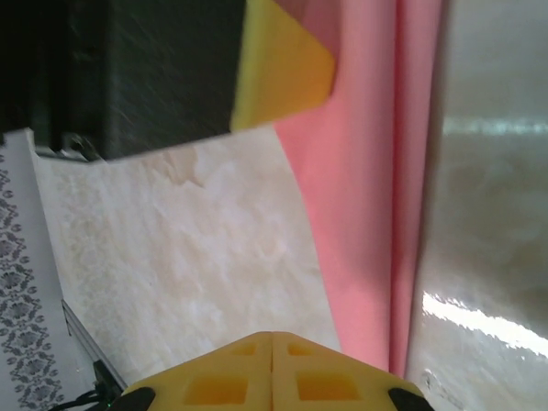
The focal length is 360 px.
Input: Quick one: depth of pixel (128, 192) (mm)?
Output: 278mm
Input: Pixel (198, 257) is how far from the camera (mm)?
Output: 213mm
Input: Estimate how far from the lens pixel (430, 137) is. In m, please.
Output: 0.099m
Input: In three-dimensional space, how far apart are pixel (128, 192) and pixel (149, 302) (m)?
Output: 0.093m
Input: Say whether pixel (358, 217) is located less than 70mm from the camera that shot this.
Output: no
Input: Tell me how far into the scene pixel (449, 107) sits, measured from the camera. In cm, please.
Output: 9.3cm
